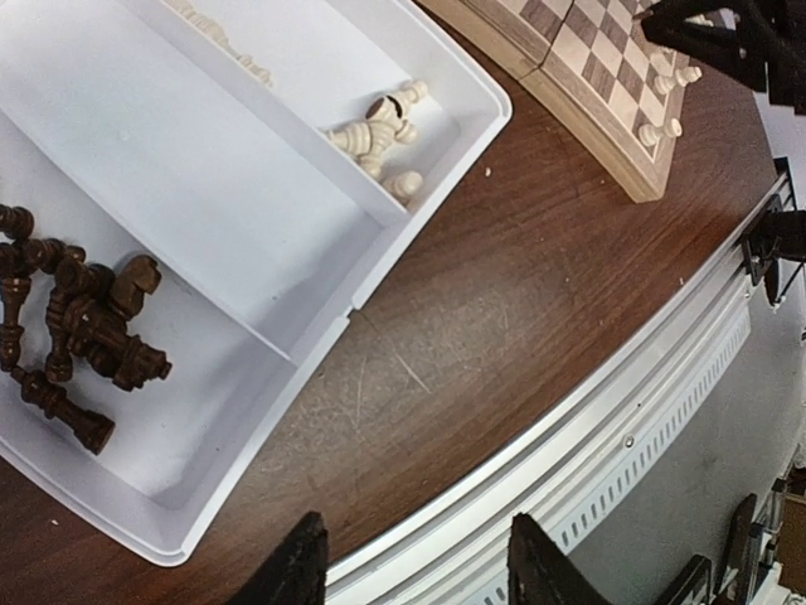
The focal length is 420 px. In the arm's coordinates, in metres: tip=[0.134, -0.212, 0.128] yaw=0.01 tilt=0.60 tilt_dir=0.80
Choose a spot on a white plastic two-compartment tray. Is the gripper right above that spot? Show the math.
White plastic two-compartment tray: pixel (144, 144)
Spot straight below the gripper: (313, 419)
Gap right in the image ≈ -0.086 m
Gap up in the image ≈ 0.130 m
Image right, in the arm's axes = (cos(yaw), sin(yaw)) = (cos(0.01), sin(0.01)) = (1.000, 0.010)
Image up, in the arm's axes = (-sin(yaw), cos(yaw)) = (-0.010, 1.000)
Move = gap right · image right + gap up · image up = -0.086 · (1.000, 0.010) + 0.130 · (-0.010, 1.000) = (-0.087, 0.129) m
Goal = tip + move = (0.134, -0.212) + (-0.087, 0.129) = (0.047, -0.083) m
Length of the move = √((-0.087)² + 0.129²) = 0.156 m
Lined up (within 0.02 m)? 0.156 ≥ 0.02, so no
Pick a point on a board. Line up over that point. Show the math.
Board: pixel (581, 53)
Spot straight below the gripper: (313, 419)
Gap right in the image ≈ 0.166 m
Gap up in the image ≈ 0.232 m
Image right, in the arm's axes = (cos(yaw), sin(yaw)) = (cos(0.01), sin(0.01)) = (1.000, 0.010)
Image up, in the arm's axes = (-sin(yaw), cos(yaw)) = (-0.010, 1.000)
Move = gap right · image right + gap up · image up = 0.166 · (1.000, 0.010) + 0.232 · (-0.010, 1.000) = (0.164, 0.234) m
Goal = tip + move = (0.134, -0.212) + (0.164, 0.234) = (0.298, 0.022) m
Length of the move = √(0.164² + 0.234²) = 0.286 m
Lined up to begin with (within 0.02 m)? 0.286 ≥ 0.02, so no
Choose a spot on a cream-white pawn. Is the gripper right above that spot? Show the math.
Cream-white pawn: pixel (650, 132)
Spot straight below the gripper: (313, 419)
Gap right in the image ≈ 0.228 m
Gap up in the image ≈ 0.186 m
Image right, in the arm's axes = (cos(yaw), sin(yaw)) = (cos(0.01), sin(0.01)) = (1.000, 0.010)
Image up, in the arm's axes = (-sin(yaw), cos(yaw)) = (-0.010, 1.000)
Move = gap right · image right + gap up · image up = 0.228 · (1.000, 0.010) + 0.186 · (-0.010, 1.000) = (0.226, 0.188) m
Goal = tip + move = (0.134, -0.212) + (0.226, 0.188) = (0.360, -0.024) m
Length of the move = √(0.226² + 0.188²) = 0.294 m
Lined up (within 0.02 m)? 0.294 ≥ 0.02, so no
